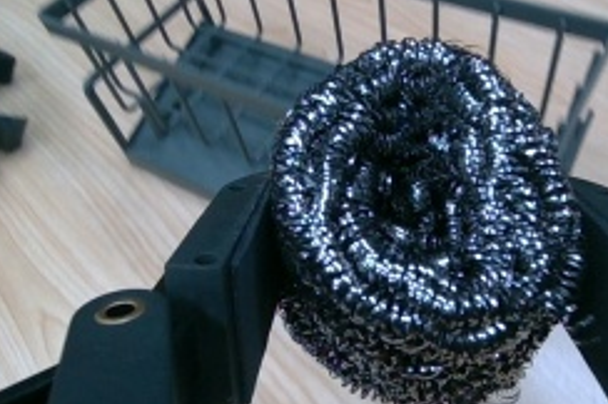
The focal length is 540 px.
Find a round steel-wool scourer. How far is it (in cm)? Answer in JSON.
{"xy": [424, 208], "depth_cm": 8.7}
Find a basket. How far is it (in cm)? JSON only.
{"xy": [215, 53], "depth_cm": 31.5}
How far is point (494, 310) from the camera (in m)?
0.075
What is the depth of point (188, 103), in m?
0.287
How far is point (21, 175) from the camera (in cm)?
32.4
